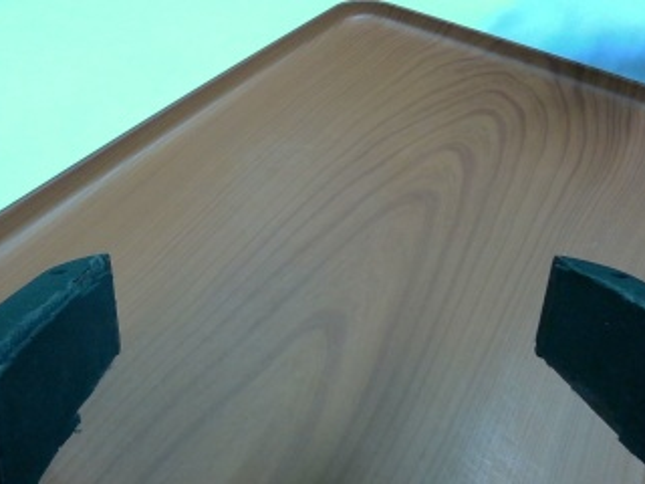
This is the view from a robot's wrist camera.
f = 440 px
closest to lens, the spot at pixel <281, 29> or the wooden tray at <385, 251> - the wooden tray at <385, 251>
sensor-to-spot at pixel <444, 89> distance - 0.295 meters
Euclidean distance the wooden tray at <385, 251> to the spot at pixel <569, 240> - 0.090 meters
the spot at pixel <569, 240> distance to camera - 0.217 meters
